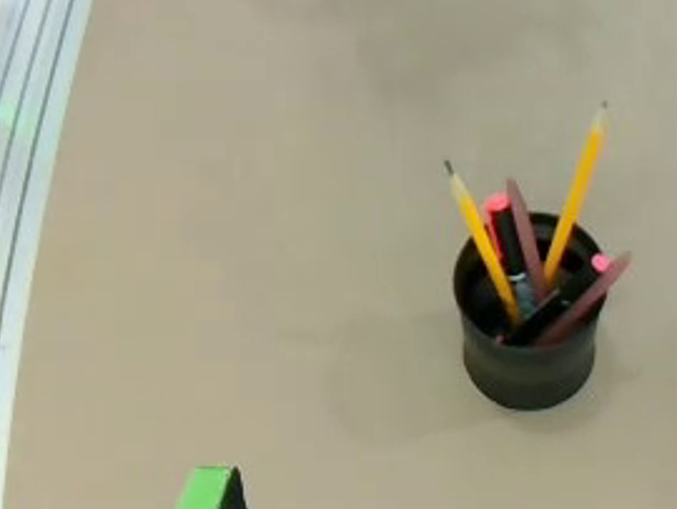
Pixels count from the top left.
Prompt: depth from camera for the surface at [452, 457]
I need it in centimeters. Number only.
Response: 53.2

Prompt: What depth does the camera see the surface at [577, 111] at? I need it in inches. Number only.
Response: 24.9

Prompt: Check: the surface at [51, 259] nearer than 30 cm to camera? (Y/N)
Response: N

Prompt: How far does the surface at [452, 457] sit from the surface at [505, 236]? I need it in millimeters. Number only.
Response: 140

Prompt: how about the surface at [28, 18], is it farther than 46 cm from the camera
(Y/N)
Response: Y

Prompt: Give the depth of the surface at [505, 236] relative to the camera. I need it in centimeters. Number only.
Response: 48.7

